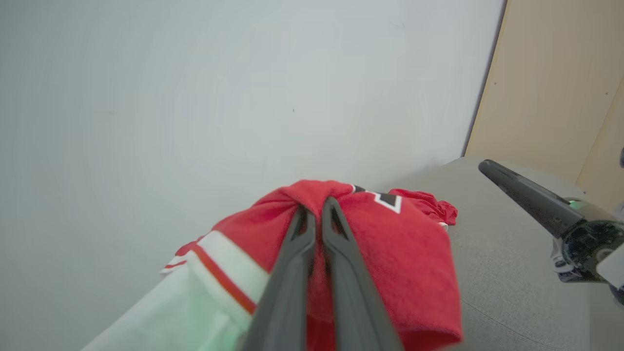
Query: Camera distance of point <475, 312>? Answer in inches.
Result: Approximately 16.1 in
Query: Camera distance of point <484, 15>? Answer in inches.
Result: Approximately 45.6 in
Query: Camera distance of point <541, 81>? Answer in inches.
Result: Approximately 46.1 in
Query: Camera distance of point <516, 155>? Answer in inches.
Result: Approximately 52.1 in
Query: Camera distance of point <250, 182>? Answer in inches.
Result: Approximately 22.8 in
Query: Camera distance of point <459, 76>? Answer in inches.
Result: Approximately 46.8 in
